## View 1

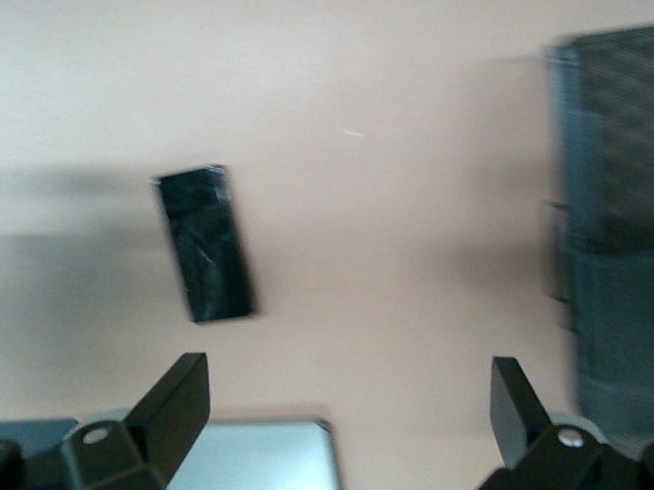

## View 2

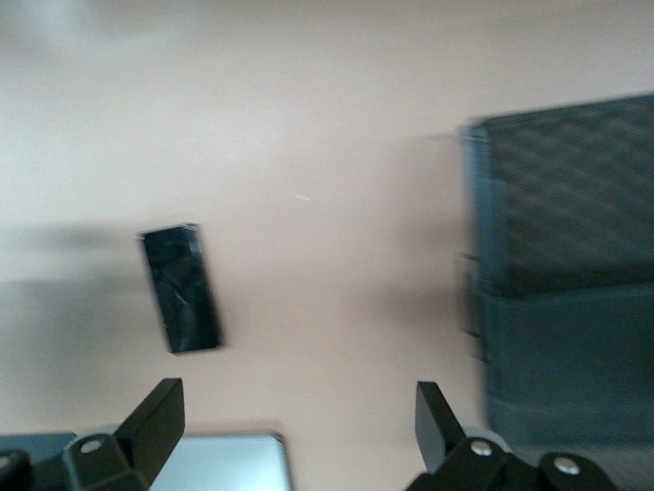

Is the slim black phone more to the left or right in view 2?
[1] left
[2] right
[1] left
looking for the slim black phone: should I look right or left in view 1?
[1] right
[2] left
[2] left
